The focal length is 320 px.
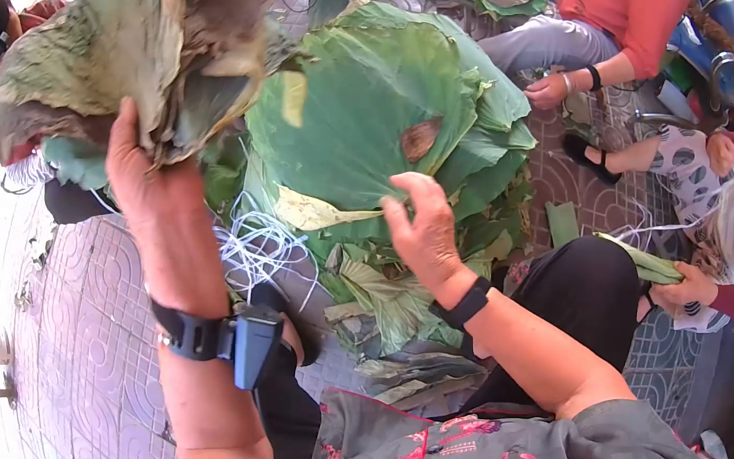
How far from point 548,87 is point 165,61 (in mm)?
741

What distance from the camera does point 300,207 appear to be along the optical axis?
52.6 cm

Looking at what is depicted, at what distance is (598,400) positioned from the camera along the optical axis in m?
0.233

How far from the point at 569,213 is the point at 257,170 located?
880 millimetres

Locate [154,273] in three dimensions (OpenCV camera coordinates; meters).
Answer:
(-0.154, 0.035, 0.196)

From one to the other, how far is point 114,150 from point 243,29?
13.1 centimetres

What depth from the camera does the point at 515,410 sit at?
0.322 meters

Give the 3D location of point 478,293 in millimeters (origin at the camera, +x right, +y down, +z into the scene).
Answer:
(120, 70, 329)

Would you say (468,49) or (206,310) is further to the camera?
(468,49)

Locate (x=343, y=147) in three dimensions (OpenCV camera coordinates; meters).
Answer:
(-0.036, -0.124, 0.480)

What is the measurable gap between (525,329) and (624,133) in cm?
113.5

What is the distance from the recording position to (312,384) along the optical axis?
782mm

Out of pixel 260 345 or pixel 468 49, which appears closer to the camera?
pixel 260 345

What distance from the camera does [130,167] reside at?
179 millimetres

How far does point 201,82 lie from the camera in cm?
19.2

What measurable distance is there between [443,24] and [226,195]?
711mm

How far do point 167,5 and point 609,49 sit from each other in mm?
1044

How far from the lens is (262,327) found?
0.219 m

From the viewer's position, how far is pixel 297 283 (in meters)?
0.822

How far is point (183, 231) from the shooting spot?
0.206 meters
